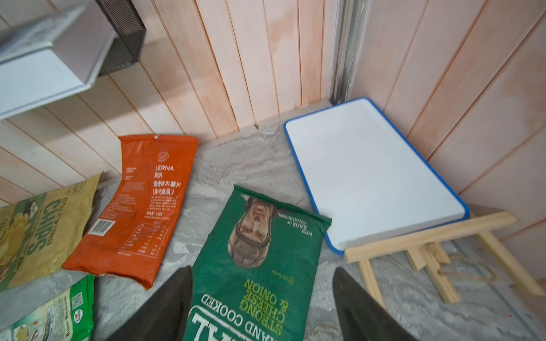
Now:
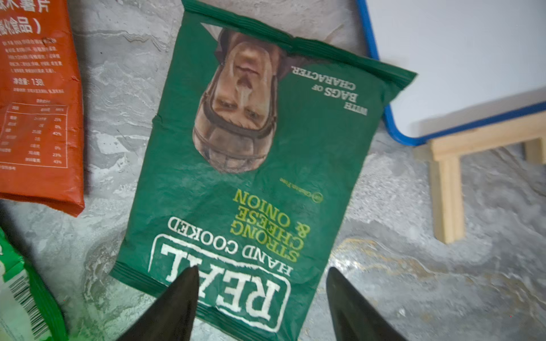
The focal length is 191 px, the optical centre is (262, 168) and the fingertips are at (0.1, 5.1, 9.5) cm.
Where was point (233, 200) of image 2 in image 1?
[244, 285]
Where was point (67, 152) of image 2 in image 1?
[159, 248]
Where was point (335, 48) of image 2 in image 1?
[298, 207]
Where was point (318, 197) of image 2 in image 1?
[292, 280]
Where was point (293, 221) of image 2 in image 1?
[278, 299]
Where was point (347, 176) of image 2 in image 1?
[308, 269]
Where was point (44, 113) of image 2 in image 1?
[156, 228]
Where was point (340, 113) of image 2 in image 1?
[299, 234]
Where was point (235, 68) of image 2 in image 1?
[253, 213]
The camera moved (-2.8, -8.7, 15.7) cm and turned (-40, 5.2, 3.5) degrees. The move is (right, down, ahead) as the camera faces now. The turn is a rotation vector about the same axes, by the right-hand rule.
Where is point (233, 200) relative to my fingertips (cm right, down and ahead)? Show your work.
Same point in image 1: (244, 285)
Lens distortion: small, but non-square pixels can throw off triangulation
Estimated depth ≈ 18.3 cm
Right of the camera ≈ -2.7 cm
Down from the camera ≈ 2.9 cm
Offset = (right, down, depth) - fingertips = (-2.7, 2.9, 18.3) - (0.1, 5.1, 9.5) = (-2.8, -2.2, 8.8) cm
Is that point where the fingertips would close? no
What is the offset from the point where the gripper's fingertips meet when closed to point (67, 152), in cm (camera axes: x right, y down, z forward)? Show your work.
Same point in image 1: (159, 248)
Lens distortion: small
With the camera's turn undone = (159, 248) rotated by (40, -5.2, -3.5) degrees = (142, 116)
Parallax in x = 142 - 67 = 75 px
Pixels from centre = 142 - 262 = -120 px
Depth = (focal length · move right - pixels from centre · move ahead) / parallax = (191 · (-2.8) - (-120) · 15.7) / 75 = (-534.8 - (-1884)) / 75 = 1349.2 / 75 = 18.0 cm
Right of the camera = (x - centre x) · depth / focal length = (67 - 262) · 18.0 / 191 = -18.4 cm
Down from the camera = (y - centre y) · depth / focal length = (152 - 168) · 18.0 / 191 = -1.5 cm
Offset = (right, down, depth) - fingertips = (-18.4, -1.5, 18.0) - (0.1, 5.1, 9.5) = (-18.5, -6.6, 8.5) cm
Is that point where the fingertips would close? no
